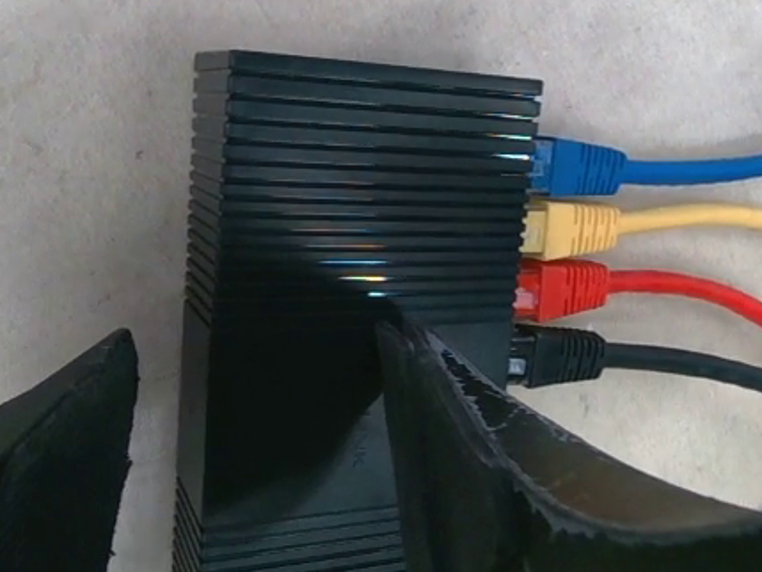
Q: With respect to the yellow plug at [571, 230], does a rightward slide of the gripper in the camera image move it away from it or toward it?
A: toward it
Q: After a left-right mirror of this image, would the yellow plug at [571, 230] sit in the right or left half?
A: left
